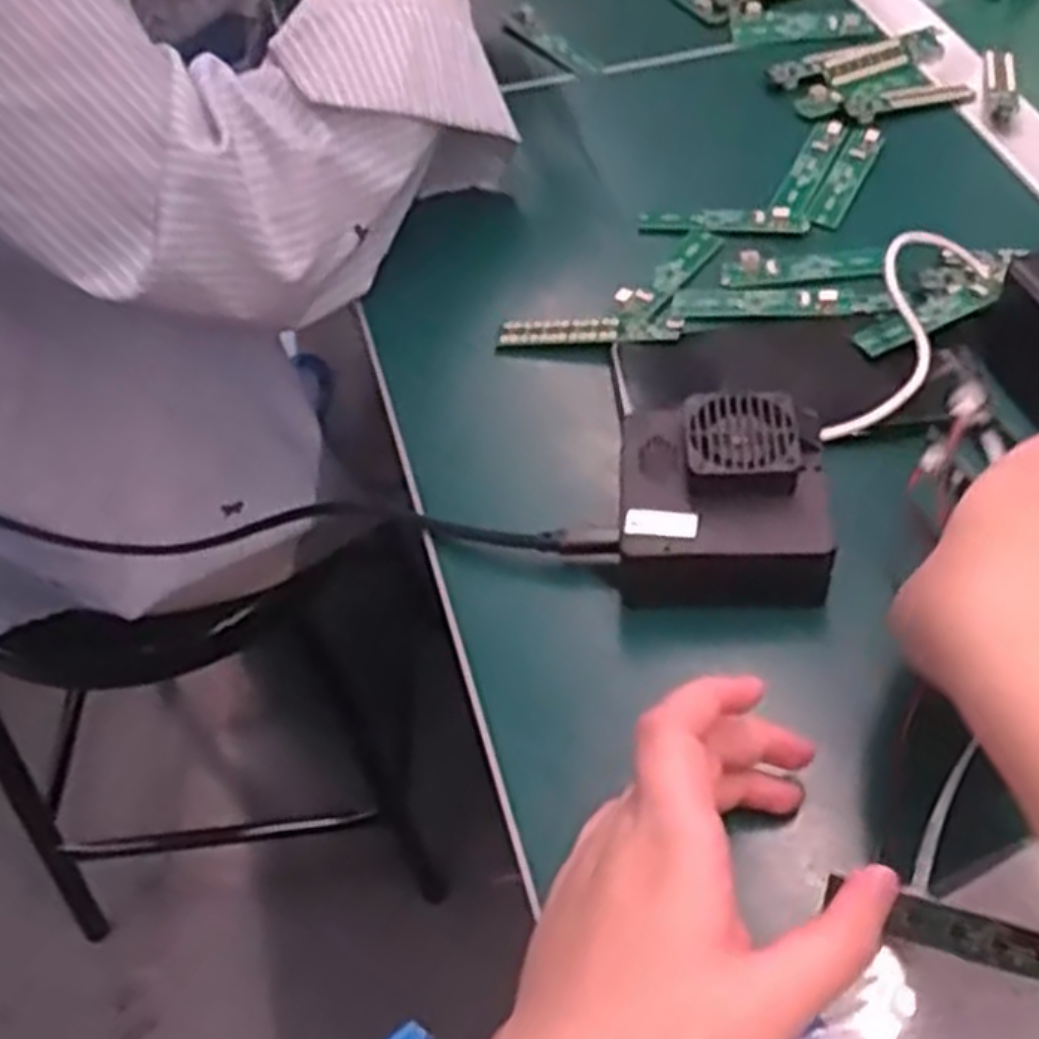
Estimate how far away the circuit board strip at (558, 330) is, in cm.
50.0
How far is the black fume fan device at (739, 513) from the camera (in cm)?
41.0
